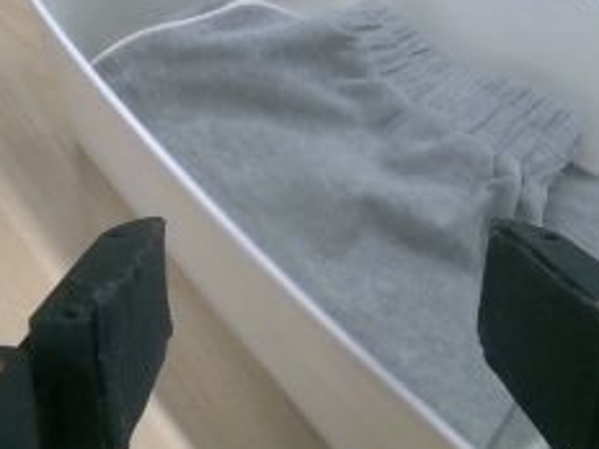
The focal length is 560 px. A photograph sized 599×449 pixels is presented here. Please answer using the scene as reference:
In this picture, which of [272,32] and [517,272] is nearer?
[517,272]

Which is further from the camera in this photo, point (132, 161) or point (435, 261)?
point (435, 261)

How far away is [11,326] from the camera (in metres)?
0.220

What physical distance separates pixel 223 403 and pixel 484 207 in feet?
0.437

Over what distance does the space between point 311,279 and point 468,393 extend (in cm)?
7.3

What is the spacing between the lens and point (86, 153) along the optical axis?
0.890 ft

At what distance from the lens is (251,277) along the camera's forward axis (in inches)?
6.28

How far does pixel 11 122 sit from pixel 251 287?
189 millimetres

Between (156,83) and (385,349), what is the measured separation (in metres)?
0.154

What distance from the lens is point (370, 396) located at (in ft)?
0.473

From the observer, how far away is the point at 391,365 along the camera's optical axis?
0.712 ft

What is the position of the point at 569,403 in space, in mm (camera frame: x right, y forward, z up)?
(36, 78, -24)

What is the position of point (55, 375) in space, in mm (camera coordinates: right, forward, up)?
(-29, 65, -18)

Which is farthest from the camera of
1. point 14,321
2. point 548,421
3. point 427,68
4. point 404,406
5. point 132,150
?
point 427,68

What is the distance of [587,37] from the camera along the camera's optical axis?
25.9cm

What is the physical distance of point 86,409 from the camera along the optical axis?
0.215 feet

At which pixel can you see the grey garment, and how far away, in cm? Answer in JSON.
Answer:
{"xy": [347, 153], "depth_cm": 26.5}

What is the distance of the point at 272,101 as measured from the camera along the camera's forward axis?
26.4 centimetres
